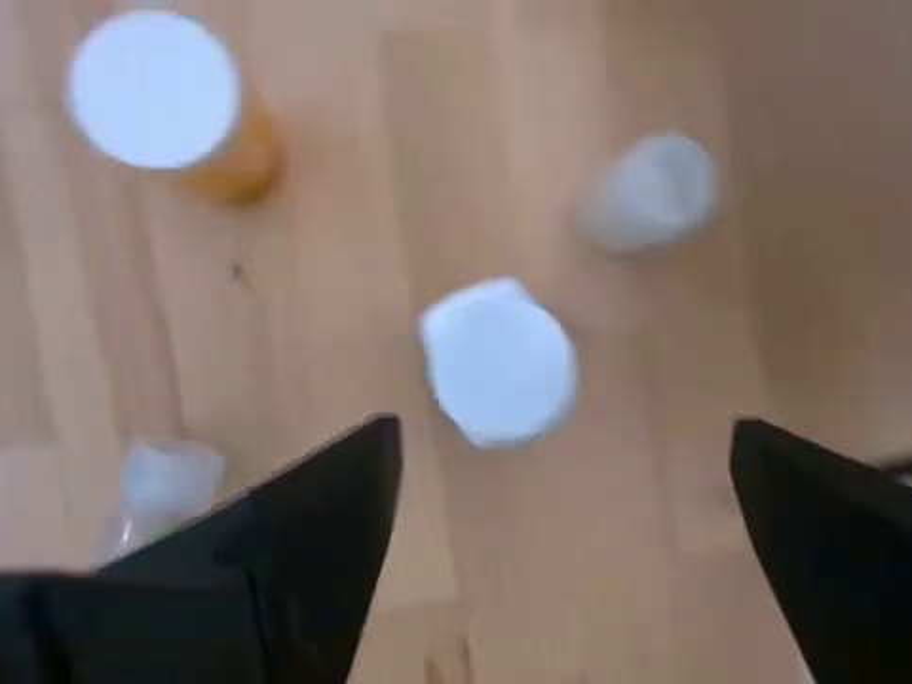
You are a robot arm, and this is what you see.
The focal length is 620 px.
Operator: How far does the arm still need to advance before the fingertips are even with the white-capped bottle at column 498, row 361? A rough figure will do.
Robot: 6 cm
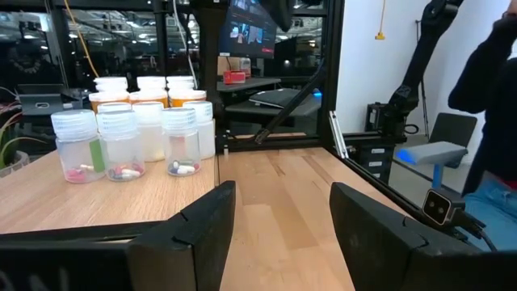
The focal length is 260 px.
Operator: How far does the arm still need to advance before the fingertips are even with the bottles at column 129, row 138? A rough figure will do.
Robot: 13 cm
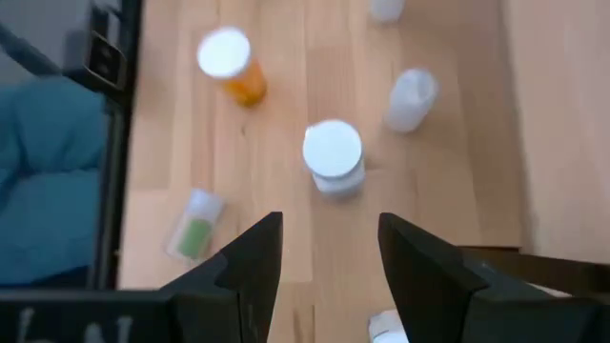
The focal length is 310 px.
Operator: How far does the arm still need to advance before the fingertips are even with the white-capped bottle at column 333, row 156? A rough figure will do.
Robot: 10 cm
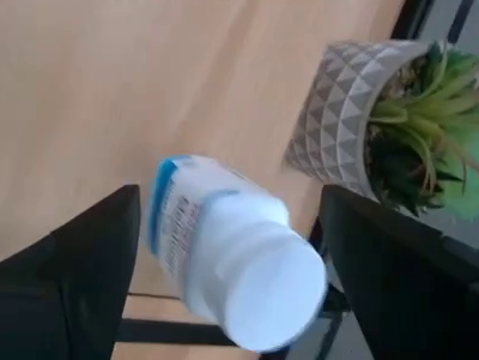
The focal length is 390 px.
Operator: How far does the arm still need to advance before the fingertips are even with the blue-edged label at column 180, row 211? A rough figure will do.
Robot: 3 cm
